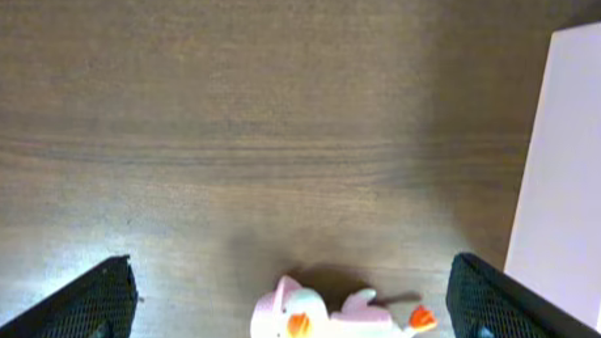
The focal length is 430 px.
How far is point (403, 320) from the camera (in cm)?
31.3
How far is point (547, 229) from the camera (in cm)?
25.1
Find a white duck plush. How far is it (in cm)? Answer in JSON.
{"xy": [300, 336], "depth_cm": 27.6}
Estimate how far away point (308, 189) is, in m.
0.31
